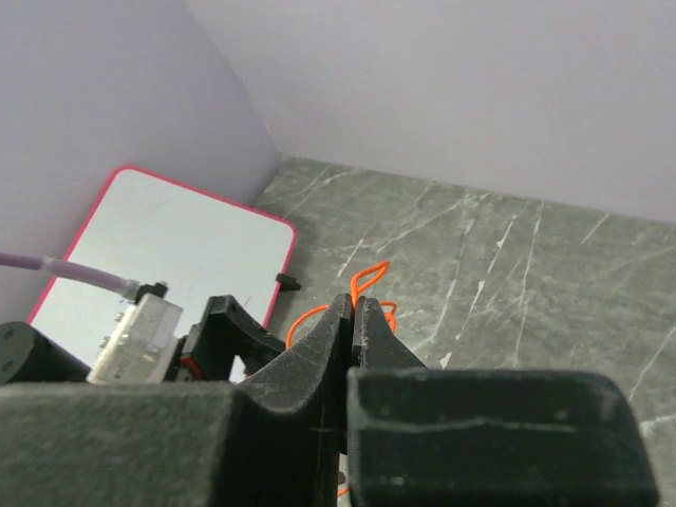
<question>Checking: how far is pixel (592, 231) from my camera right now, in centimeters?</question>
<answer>Close to 60.8 cm.</answer>
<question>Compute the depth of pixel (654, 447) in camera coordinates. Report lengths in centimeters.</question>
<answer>I'd estimate 44.8 cm.</answer>
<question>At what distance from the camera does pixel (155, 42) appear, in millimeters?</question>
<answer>It's roughly 747 mm from the lens.</answer>
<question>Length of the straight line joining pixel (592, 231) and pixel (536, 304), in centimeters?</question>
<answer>I'd say 13.6 cm.</answer>
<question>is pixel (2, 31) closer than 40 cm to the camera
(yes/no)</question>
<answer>no</answer>
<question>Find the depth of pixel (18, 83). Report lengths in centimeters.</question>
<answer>I'd say 62.3 cm.</answer>
